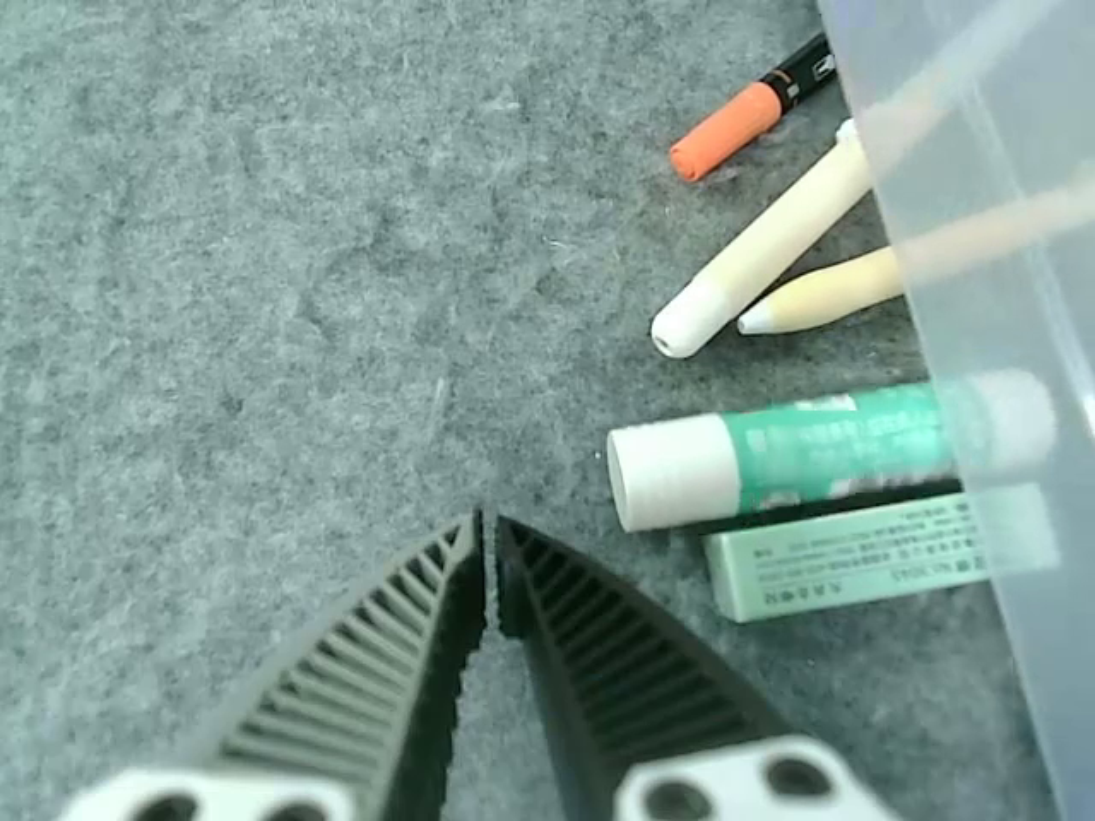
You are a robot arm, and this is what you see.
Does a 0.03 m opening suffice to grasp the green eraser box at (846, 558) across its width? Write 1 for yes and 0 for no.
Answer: 1
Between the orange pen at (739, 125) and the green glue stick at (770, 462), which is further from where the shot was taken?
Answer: The orange pen, by depth.
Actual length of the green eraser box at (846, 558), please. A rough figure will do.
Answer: It comes to about 0.05 m.
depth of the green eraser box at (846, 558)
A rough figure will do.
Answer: About 0.14 m.
